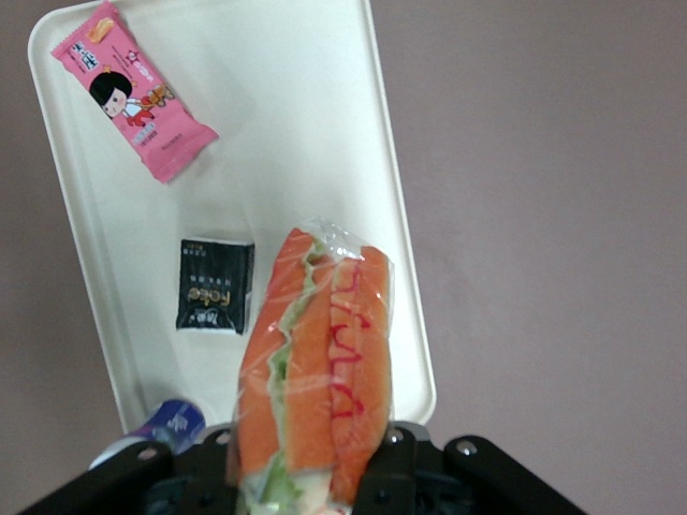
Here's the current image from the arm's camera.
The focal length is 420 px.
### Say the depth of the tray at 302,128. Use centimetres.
32.6 centimetres

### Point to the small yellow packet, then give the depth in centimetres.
Small yellow packet not found

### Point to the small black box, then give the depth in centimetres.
216,285, 31.4 centimetres

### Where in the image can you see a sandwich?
317,365

